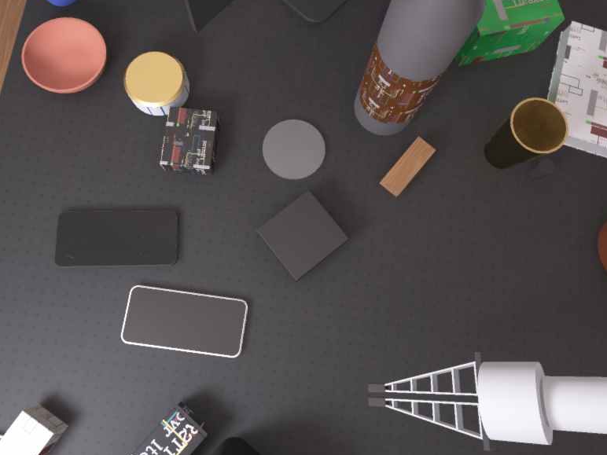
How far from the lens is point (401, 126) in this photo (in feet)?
2.048

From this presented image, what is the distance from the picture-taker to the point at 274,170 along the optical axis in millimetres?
618

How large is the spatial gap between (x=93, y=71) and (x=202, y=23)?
0.187 meters

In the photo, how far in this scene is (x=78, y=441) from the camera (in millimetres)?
541

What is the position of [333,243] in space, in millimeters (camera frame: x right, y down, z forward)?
(40, 21, 578)

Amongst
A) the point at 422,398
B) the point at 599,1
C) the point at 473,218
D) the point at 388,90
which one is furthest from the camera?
the point at 599,1

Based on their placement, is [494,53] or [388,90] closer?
[388,90]

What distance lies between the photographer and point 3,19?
136.5 centimetres

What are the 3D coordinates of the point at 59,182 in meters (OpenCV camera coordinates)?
(-0.337, -0.062, 0.601)

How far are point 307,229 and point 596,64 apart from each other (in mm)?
503

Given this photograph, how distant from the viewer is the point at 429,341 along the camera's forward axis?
59.0 cm

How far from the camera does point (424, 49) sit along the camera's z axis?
1.426 ft

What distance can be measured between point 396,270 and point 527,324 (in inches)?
7.60

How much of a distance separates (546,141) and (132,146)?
0.568 meters

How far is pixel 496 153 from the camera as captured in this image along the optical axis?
2.002 feet

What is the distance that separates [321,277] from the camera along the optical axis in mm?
598

